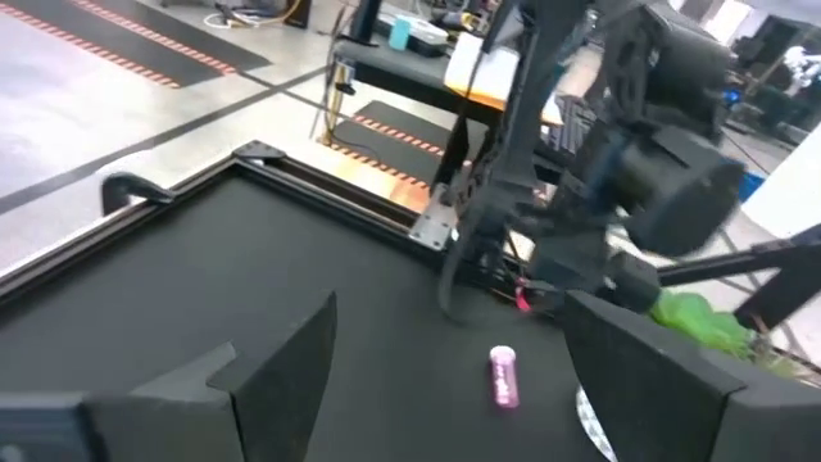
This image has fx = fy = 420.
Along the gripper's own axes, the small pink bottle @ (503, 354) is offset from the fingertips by 92 millimeters right, 239 millimeters down and 309 millimeters forward.
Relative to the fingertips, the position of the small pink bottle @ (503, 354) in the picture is lower.
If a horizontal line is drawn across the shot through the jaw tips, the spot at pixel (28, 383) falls below it.
